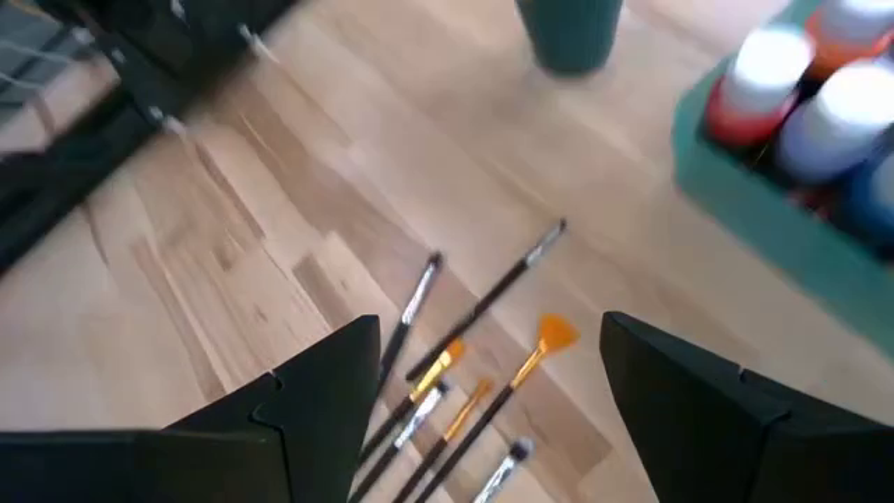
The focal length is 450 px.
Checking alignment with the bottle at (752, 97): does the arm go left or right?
From what I can see, right.
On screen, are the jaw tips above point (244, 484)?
Yes.
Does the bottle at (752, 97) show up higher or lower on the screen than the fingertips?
The bottle at (752, 97) is higher in the image.
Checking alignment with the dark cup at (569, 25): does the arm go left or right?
From what I can see, right.
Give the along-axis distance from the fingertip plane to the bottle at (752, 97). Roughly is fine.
The bottle at (752, 97): 4 inches.
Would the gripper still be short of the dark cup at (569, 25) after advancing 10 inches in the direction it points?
no
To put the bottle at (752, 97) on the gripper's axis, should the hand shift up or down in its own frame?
It's up in the gripper's frame.
